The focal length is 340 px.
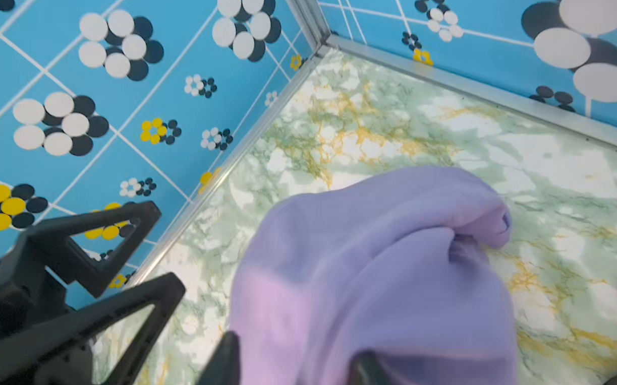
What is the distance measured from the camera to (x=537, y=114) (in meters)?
0.449

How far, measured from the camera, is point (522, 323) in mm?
376

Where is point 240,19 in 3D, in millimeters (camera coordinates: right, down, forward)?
(-123, -297, 583)

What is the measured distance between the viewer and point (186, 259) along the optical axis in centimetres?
59.3

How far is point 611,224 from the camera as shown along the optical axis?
0.374 m

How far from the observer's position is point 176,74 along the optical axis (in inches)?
21.79

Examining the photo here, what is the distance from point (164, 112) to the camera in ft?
1.876

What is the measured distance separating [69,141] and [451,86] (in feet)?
1.926

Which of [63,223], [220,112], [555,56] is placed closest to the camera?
[63,223]

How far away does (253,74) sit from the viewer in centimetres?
65.6

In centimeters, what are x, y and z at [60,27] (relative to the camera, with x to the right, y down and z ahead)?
(-33.2, -20.7, 41.2)

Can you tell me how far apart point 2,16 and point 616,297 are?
2.381 ft

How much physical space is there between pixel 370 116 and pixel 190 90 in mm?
320

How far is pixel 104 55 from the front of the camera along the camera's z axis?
1.526 ft

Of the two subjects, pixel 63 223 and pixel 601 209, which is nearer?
pixel 63 223

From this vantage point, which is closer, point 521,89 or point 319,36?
point 521,89

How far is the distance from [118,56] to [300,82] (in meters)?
0.324

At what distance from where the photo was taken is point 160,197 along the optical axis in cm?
64.8

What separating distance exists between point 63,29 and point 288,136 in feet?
1.198

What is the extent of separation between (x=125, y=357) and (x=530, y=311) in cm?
37.9

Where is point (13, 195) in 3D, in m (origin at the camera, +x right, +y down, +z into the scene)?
(-0.439, 0.003, 0.478)

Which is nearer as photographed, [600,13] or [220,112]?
[600,13]

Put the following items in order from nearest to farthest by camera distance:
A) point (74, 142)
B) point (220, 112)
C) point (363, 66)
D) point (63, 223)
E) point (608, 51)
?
point (63, 223), point (608, 51), point (74, 142), point (363, 66), point (220, 112)
